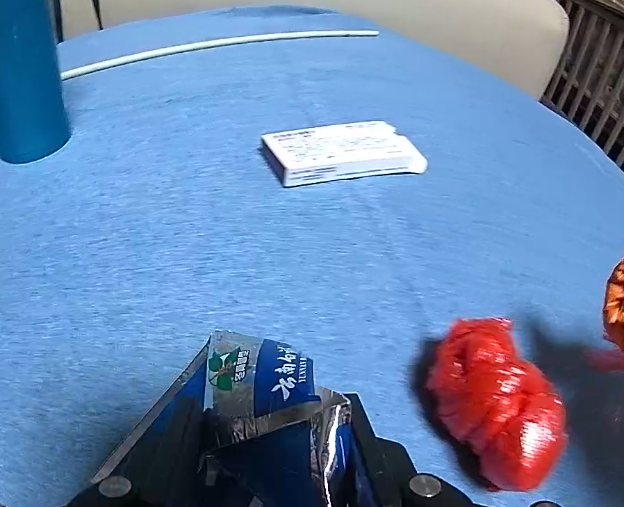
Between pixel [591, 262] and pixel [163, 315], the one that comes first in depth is pixel [163, 315].
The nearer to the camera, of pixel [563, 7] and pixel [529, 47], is pixel [529, 47].
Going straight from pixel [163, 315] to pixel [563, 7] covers 242.9cm.
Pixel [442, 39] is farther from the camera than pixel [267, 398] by 57.7cm.
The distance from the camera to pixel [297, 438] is 9.7cm.
